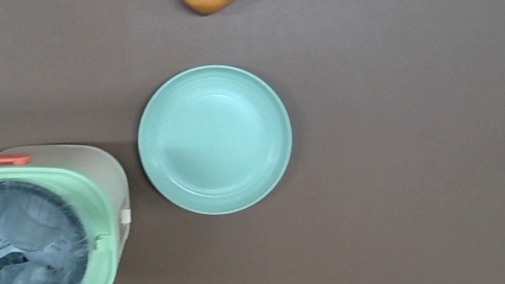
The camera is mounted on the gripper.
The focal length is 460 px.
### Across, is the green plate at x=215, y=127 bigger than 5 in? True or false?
true

